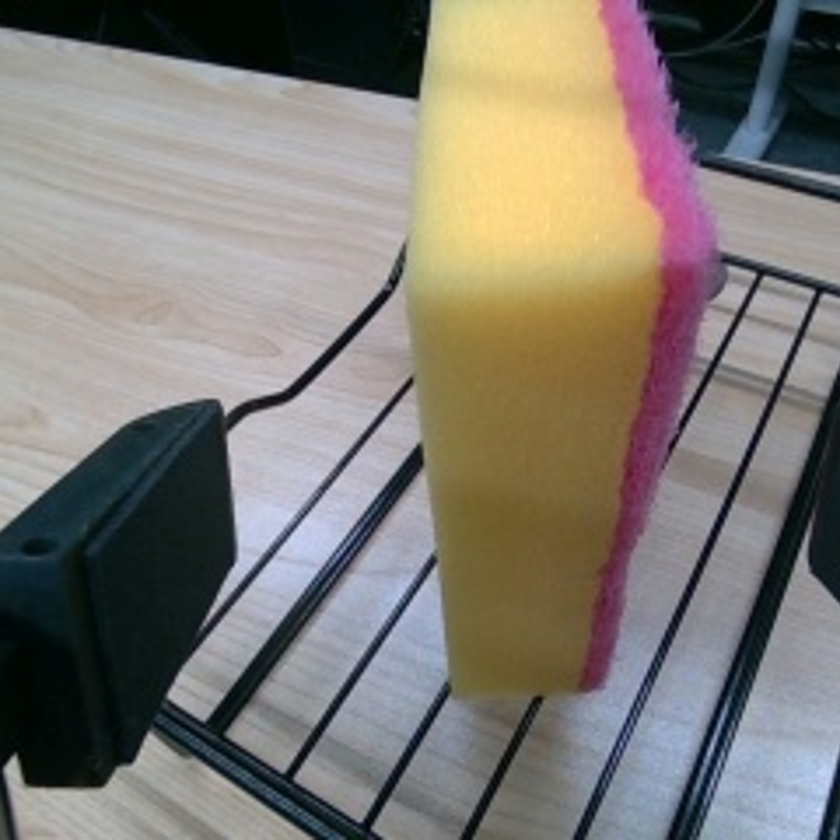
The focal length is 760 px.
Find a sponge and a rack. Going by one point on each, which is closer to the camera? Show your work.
Sponge: at (561, 229), depth ~ 7.5 cm
Rack: at (362, 768), depth ~ 17.9 cm
Compare the depths: 7.5 < 17.9
Closer: sponge
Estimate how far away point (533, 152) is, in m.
0.084
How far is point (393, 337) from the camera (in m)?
0.274
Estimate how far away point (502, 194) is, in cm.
8.0
